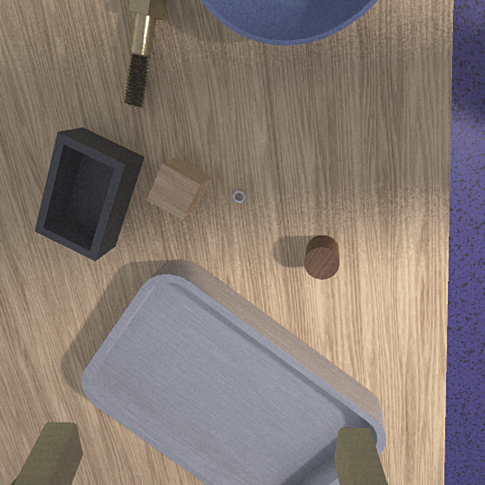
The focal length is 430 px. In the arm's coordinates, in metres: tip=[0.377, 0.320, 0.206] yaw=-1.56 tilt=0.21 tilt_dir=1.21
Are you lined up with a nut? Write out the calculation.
Nut: pixel (239, 200)
Spot straight below the gripper: (289, 217)
Offset right in the image: about -0.042 m
Offset up in the image: about 0.012 m
Image right, in the arm's axes = (cos(yaw), sin(yaw)) = (cos(-1.56), sin(-1.56)) = (0.011, -1.000)
Image up, in the arm's axes = (-sin(yaw), cos(yaw)) = (1.000, 0.011)
Move = offset right * image right + offset up * image up = -0.042 * (0.011, -1.000) + 0.012 * (1.000, 0.011) = (0.012, 0.042) m
Goal = tip + move = (0.377, 0.320) + (0.012, 0.042) = (0.389, 0.362) m
Distance to move = sqrt(0.012^2 + 0.042^2) = 0.044 m
Lined up (within 0.02 m)? 0.044 >= 0.02, so no
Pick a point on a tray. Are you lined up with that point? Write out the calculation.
Tray: pixel (87, 191)
Spot straight below the gripper: (289, 217)
Offset right in the image: about -0.181 m
Offset up in the image: about 0.011 m
Image right, in the arm's axes = (cos(yaw), sin(yaw)) = (cos(-1.56), sin(-1.56)) = (0.011, -1.000)
Image up, in the arm's axes = (-sin(yaw), cos(yaw)) = (1.000, 0.011)
Move = offset right * image right + offset up * image up = -0.181 * (0.011, -1.000) + 0.011 * (1.000, 0.011) = (0.009, 0.181) m
Goal = tip + move = (0.377, 0.320) + (0.009, 0.181) = (0.386, 0.501) m
Distance to move = sqrt(0.009^2 + 0.181^2) = 0.181 m
Lined up (within 0.02 m)? 0.181 >= 0.02, so no
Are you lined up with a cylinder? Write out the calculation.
Cylinder: pixel (322, 257)
Spot straight below the gripper: (289, 217)
Offset right in the image: about 0.029 m
Offset up in the image: about -0.021 m
Image right, in the arm's axes = (cos(yaw), sin(yaw)) = (cos(-1.56), sin(-1.56)) = (0.011, -1.000)
Image up, in the arm's axes = (-sin(yaw), cos(yaw)) = (1.000, 0.011)
Move = offset right * image right + offset up * image up = 0.029 * (0.011, -1.000) + (-0.021) * (1.000, 0.011) = (-0.021, -0.029) m
Goal = tip + move = (0.377, 0.320) + (-0.021, -0.029) = (0.356, 0.291) m
Distance to move = sqrt((-0.021)^2 + (-0.029)^2) = 0.036 m
Lined up (within 0.02 m)? 0.036 >= 0.02, so no
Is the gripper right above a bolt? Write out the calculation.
Bolt: pixel (141, 47)
Spot straight below the gripper: (289, 217)
Offset right in the image: about -0.114 m
Offset up in the image: about 0.127 m
Image right, in the arm's axes = (cos(yaw), sin(yaw)) = (cos(-1.56), sin(-1.56)) = (0.011, -1.000)
Image up, in the arm's axes = (-sin(yaw), cos(yaw)) = (1.000, 0.011)
Move = offset right * image right + offset up * image up = -0.114 * (0.011, -1.000) + 0.127 * (1.000, 0.011) = (0.126, 0.115) m
Goal = tip + move = (0.377, 0.320) + (0.126, 0.115) = (0.503, 0.435) m
Distance to move = sqrt(0.126^2 + 0.115^2) = 0.171 m
Lined up (within 0.02 m)? 0.171 >= 0.02, so no
